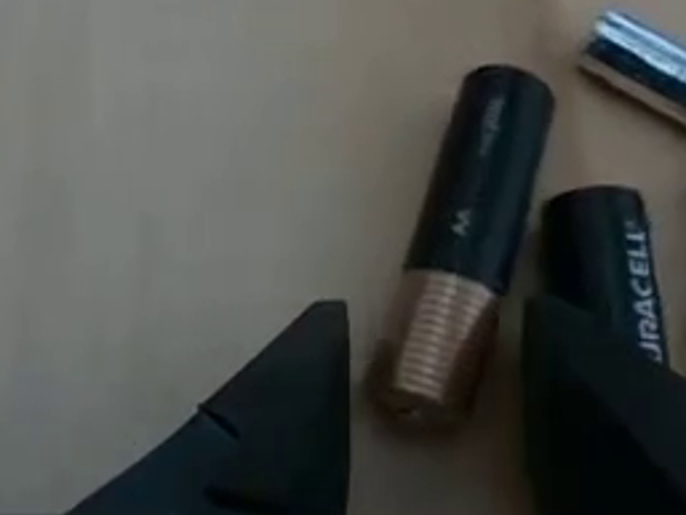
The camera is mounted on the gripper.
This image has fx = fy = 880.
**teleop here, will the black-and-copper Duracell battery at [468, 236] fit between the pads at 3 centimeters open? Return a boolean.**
True

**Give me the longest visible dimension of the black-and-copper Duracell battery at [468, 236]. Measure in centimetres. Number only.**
5

